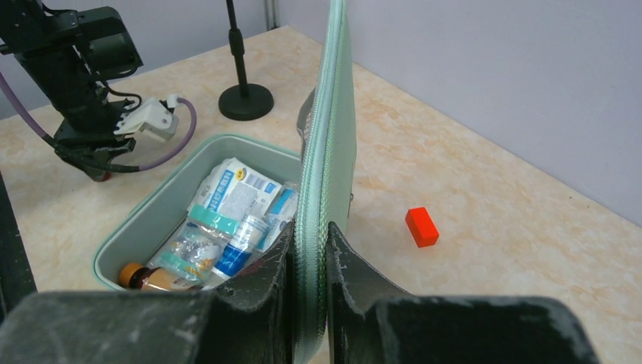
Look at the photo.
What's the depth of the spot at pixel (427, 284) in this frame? about 42.1 cm
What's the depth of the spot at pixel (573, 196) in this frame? about 52.6 cm
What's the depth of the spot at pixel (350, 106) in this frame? about 19.8 cm
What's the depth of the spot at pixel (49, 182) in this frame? about 51.7 cm
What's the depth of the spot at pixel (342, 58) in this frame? about 18.3 cm
